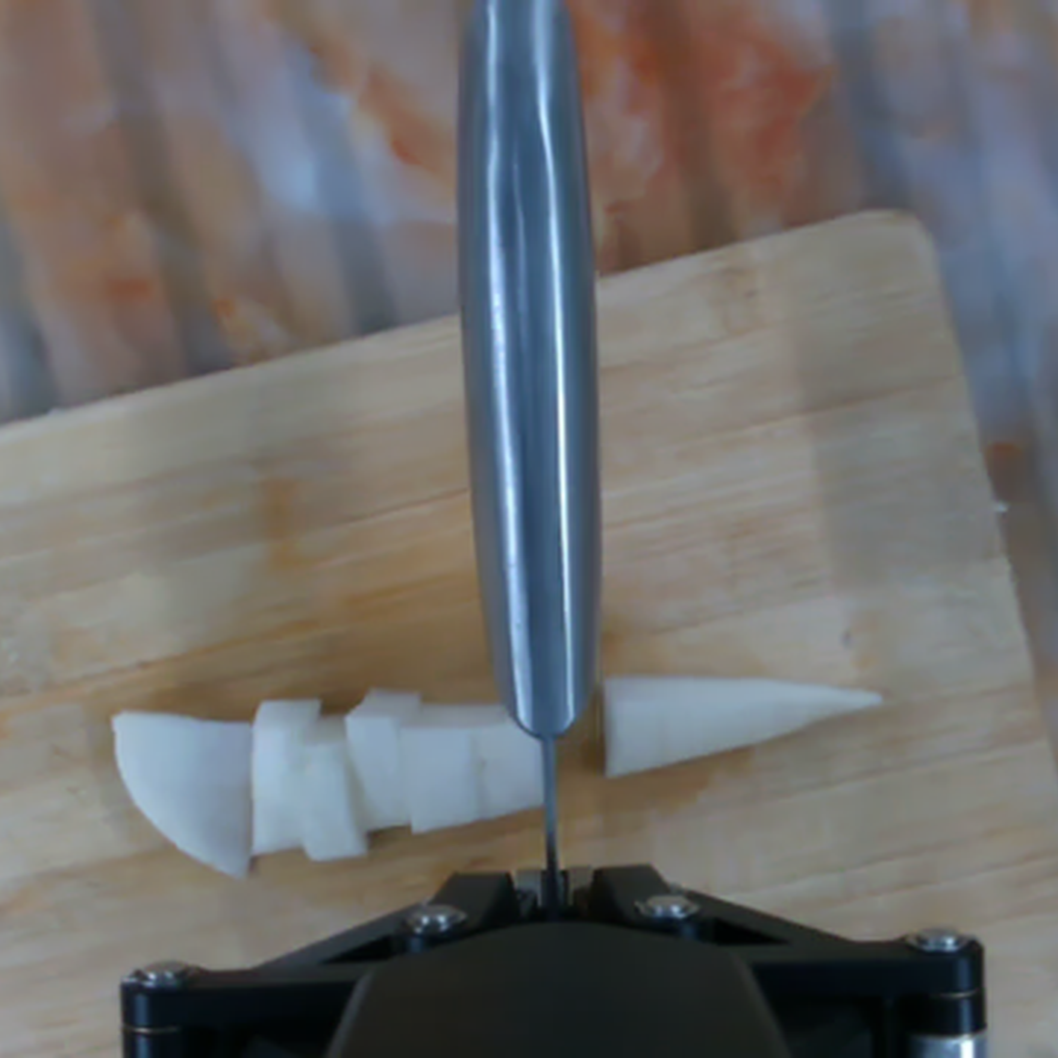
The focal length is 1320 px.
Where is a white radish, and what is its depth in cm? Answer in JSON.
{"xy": [183, 759], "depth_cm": 29.0}
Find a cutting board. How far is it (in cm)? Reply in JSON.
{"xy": [183, 548], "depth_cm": 29.6}
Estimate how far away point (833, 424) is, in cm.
29.0
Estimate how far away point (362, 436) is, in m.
0.293
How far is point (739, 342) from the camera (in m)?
0.289
